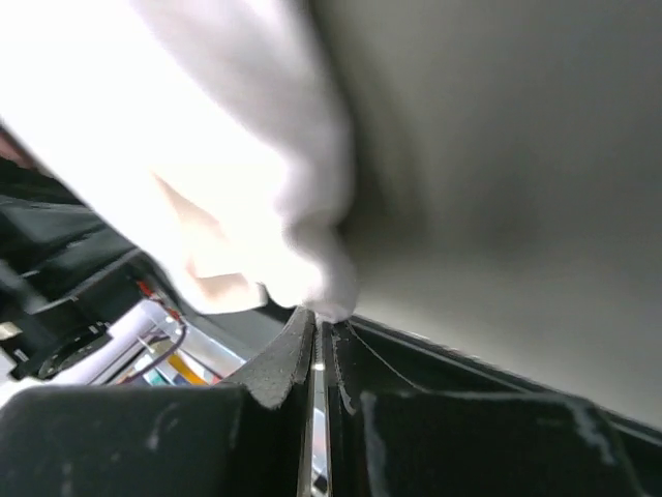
Input: Depth reading at the spot at (358, 358)?
Output: 0.090 meters, roughly.
Input: In this picture, how far from the camera is the spot at (484, 375)?
Output: About 0.135 meters.
Input: Distance of the spot at (361, 251) from the lens?
Output: Around 0.135 meters.
Input: For this image, determine the depth of the spot at (69, 326).
Output: Around 0.426 meters.
Input: The spot at (538, 316) is how far from the camera?
Output: Approximately 0.101 meters.
Input: please estimate depth for the spot at (468, 363)
Output: I'd say 0.138 meters.
